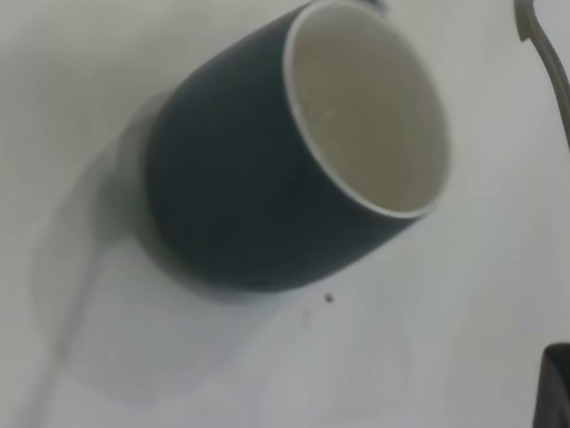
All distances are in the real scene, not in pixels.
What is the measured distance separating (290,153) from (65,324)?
0.10 m

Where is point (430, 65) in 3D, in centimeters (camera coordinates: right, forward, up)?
(8.4, 44.4, 8.5)

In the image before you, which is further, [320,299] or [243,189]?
[320,299]

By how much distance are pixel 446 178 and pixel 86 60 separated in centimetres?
14.1

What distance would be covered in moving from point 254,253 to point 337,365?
0.08 m

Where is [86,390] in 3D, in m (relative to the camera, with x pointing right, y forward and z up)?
(-0.064, 0.258, -0.058)

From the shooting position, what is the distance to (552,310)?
0.44 m

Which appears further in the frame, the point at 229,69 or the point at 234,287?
the point at 234,287

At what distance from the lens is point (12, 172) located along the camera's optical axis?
10.48 inches

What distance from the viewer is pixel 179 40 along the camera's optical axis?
1.083ft

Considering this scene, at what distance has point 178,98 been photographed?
28.6 cm

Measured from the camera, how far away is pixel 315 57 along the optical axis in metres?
0.28

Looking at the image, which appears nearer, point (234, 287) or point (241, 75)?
point (241, 75)

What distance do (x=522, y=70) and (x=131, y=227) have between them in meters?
0.33

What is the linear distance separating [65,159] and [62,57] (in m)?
0.04

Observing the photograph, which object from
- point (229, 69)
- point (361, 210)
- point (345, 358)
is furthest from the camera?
point (345, 358)

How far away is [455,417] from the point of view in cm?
36.2

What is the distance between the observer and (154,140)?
11.50 inches

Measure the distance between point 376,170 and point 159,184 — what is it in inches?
3.13

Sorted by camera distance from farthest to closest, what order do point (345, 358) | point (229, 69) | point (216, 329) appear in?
point (345, 358) > point (216, 329) > point (229, 69)

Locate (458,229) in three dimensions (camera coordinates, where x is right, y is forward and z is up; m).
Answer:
(0.093, 0.410, -0.008)

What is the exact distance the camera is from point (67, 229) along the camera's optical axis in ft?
0.89

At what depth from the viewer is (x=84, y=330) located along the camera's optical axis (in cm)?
26.3
